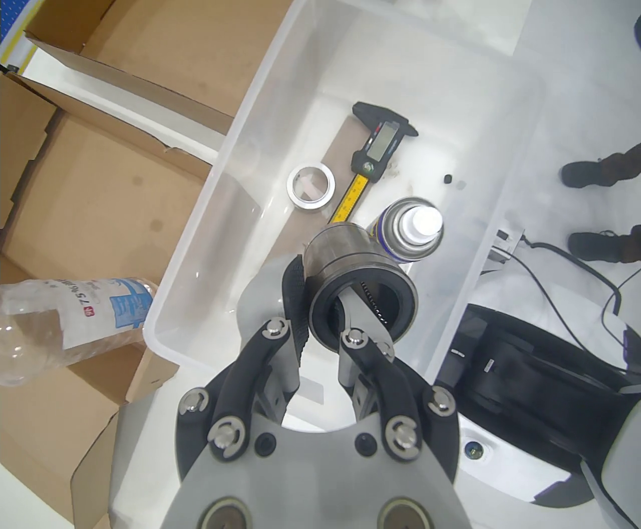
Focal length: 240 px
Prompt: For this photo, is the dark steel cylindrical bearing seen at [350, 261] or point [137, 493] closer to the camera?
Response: the dark steel cylindrical bearing seen at [350, 261]

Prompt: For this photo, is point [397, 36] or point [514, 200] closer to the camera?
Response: point [397, 36]

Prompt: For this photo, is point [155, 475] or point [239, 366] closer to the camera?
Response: point [239, 366]

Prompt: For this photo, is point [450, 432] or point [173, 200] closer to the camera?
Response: point [450, 432]

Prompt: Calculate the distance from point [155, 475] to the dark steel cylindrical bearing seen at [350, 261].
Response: 34.7 centimetres

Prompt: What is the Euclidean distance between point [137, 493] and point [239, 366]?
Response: 34.9 centimetres

